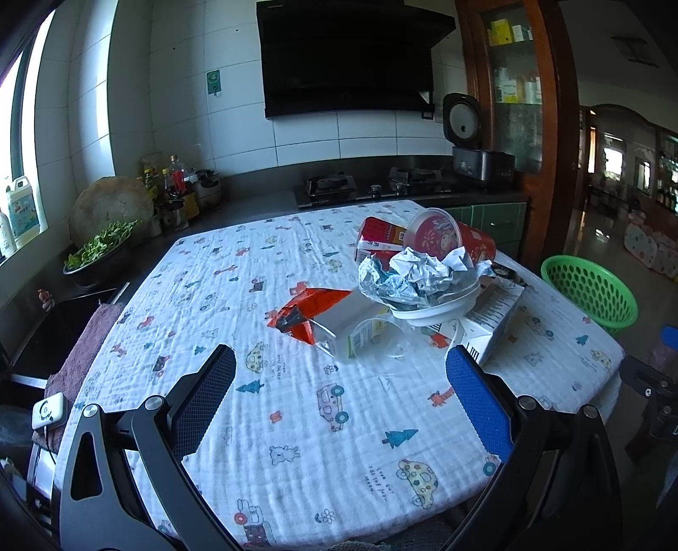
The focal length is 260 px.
### How far does the surface at (x=390, y=339) lie from the point of view of this shot, in inches? Format: JSON
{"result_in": 11.7}

### Need depth of the surface at (x=529, y=420) from the camera. (Unit: inches) Format: JSON
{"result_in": 2.1}

### I want the depth gap: how far behind the surface at (x=445, y=437) is the surface at (x=155, y=341), in inches? Format: JSON
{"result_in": 5.1}

### How long would a straight line from the surface at (x=296, y=97) to the surface at (x=415, y=177) be, in inches? Format: JSON
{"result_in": 26.8}

### Estimate depth: the surface at (x=296, y=97). (Unit: inches) Format: JSON
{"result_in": 40.2}

### How far does the camera sit from the surface at (x=415, y=177), in inches? Format: JSON
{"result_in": 43.7}

### What's the depth to the surface at (x=474, y=117), in inches? Format: JSON
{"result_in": 43.1}

